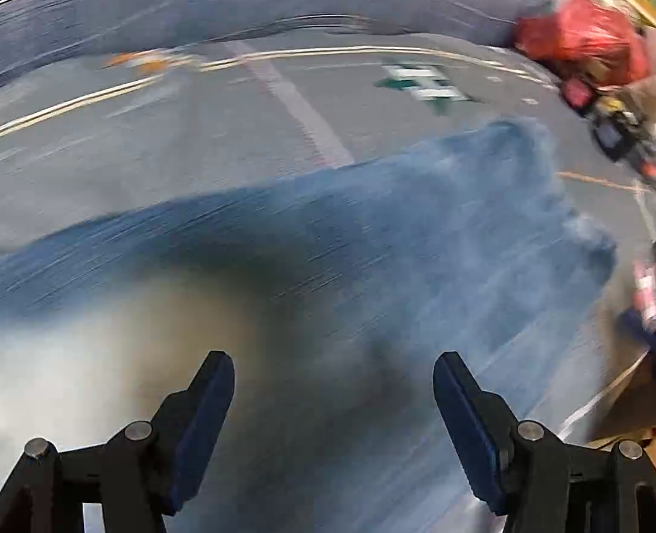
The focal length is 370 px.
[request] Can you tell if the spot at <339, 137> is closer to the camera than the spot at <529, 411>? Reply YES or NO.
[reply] NO.
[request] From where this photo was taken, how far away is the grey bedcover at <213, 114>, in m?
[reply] Approximately 0.235 m.
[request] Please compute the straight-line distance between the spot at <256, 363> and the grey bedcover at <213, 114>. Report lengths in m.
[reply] Approximately 0.174 m.
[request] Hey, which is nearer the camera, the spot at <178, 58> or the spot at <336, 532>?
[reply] The spot at <336, 532>.
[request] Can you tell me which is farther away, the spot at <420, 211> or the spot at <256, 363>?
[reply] The spot at <420, 211>.
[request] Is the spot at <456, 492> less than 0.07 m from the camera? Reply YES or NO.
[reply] NO.
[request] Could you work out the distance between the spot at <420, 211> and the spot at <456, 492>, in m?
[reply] Approximately 0.162 m.
